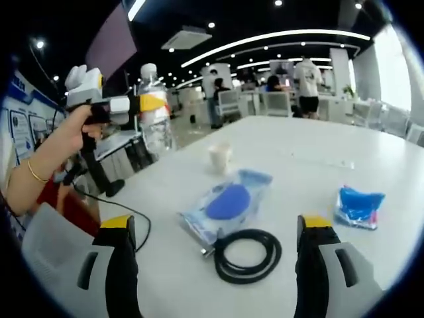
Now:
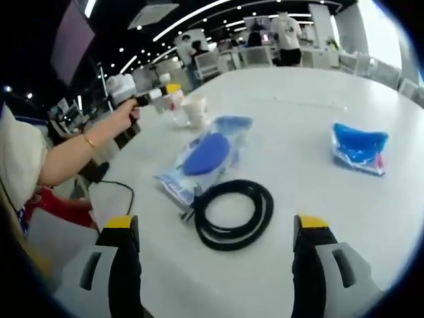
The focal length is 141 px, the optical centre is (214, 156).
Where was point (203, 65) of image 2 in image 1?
[224, 102]
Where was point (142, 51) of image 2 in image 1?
[169, 74]
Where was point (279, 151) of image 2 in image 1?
[292, 208]
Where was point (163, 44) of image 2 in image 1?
[190, 72]
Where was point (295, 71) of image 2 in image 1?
[312, 124]
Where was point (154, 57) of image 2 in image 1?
[179, 83]
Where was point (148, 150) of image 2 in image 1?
[169, 182]
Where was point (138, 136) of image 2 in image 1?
[157, 164]
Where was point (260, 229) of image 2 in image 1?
[269, 270]
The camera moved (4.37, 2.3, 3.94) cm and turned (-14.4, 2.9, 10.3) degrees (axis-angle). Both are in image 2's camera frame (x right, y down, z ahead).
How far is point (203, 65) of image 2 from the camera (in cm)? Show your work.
In image 1: (224, 102)
Lens distortion: too large to triangulate
Depth by eye ≈ 240.9 cm
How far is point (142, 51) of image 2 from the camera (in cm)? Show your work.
In image 1: (169, 74)
Lens distortion: too large to triangulate
Depth by eye ≈ 362.1 cm
